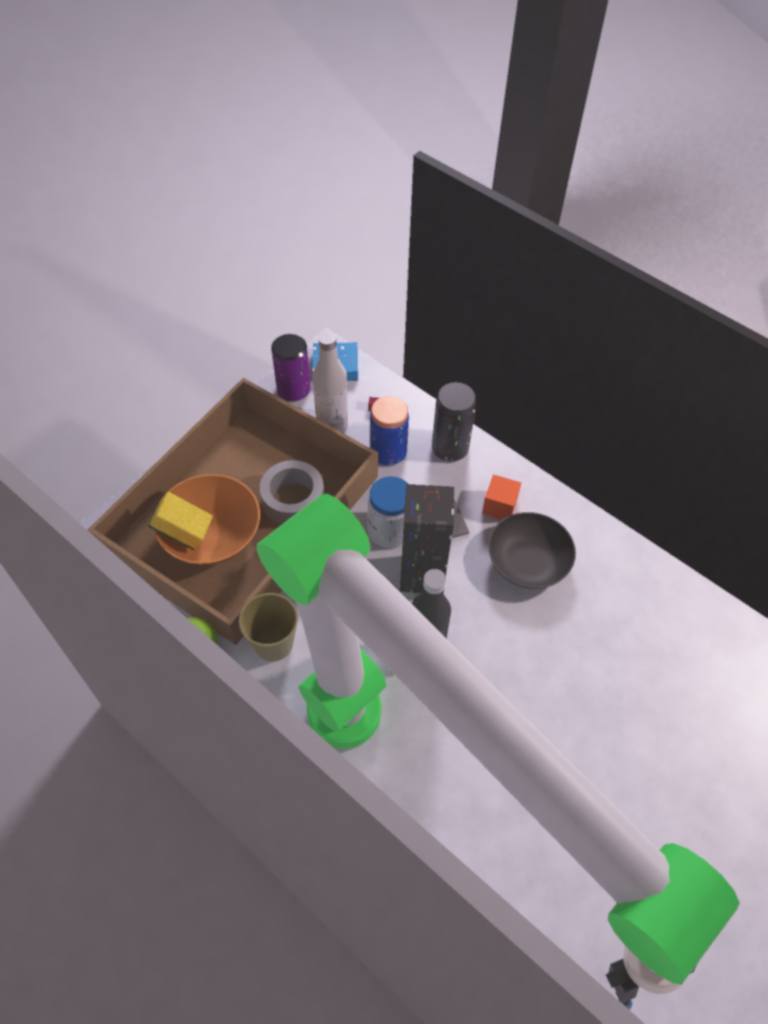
**Question:** Order the bowl seen at [531, 550] and the box seen at [426, 533] by distance to the camera: which is closest?
**Answer:** The box.

**Question:** Is the point at [275, 326] farther from the camera than the cup seen at [269, 625], or is it the other way around?
**Answer:** The point at [275, 326].

**Question:** Say which is more distant from the camera: the jar seen at [386, 511] or the point at [82, 508].
**Answer:** The point at [82, 508].

**Question:** What's the camera depth reading for the point at [498, 65]?
**Answer:** 3.41 metres.

